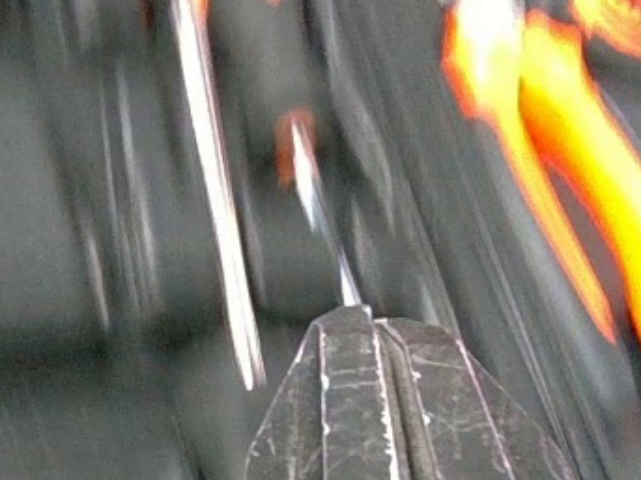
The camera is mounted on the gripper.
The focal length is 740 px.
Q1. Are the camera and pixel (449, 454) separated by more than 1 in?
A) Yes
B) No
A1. A

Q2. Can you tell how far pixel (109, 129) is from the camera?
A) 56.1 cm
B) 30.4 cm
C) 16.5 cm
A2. C

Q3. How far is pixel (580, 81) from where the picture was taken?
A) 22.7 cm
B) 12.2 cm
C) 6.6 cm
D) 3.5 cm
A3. A

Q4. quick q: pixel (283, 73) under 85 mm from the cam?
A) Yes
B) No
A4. B

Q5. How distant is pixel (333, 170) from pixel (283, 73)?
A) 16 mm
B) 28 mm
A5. B

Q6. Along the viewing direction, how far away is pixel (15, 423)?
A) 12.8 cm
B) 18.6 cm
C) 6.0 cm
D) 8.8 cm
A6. A

